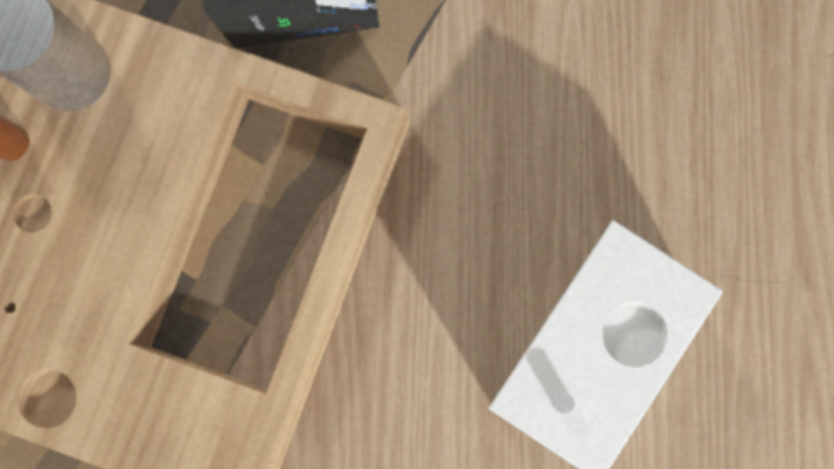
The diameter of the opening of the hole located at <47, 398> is 0.019m.
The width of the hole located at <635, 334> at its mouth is 0.020m.
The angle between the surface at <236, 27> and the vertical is 0 deg.
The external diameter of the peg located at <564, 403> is 0.006m.
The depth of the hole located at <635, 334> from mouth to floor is 0.007m.
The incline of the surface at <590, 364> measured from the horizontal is 0 deg.
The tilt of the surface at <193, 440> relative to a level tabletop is 0 deg.
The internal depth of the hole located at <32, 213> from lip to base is 0.003m.
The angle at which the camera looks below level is 78 deg.
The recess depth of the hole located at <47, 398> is 0.006m.
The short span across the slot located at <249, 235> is 0.049m.
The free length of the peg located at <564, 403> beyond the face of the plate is 0.007m.
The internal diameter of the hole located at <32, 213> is 0.013m.
